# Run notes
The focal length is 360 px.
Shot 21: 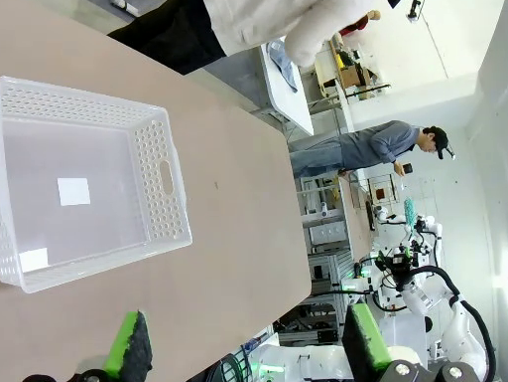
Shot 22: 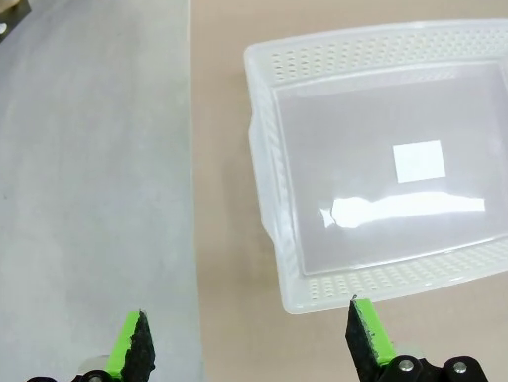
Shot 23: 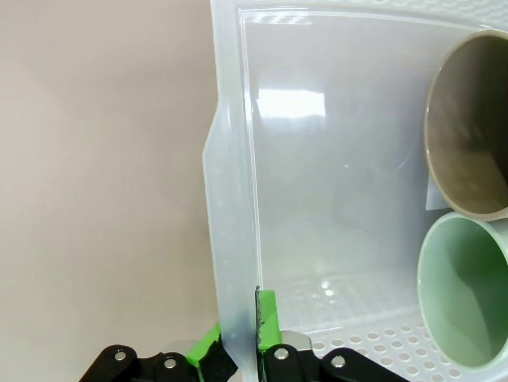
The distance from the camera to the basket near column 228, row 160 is 0.1 meters.
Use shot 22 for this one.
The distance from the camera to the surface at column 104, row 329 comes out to 1.3 meters.
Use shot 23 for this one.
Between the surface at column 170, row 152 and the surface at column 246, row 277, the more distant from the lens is the surface at column 170, row 152.
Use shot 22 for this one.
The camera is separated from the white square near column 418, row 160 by 0.3 meters.
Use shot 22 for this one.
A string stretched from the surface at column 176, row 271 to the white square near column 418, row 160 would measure 1.1 meters.
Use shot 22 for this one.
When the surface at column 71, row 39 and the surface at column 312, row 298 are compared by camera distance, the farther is the surface at column 71, row 39.
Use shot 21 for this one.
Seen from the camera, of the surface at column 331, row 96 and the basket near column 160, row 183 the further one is the surface at column 331, row 96.
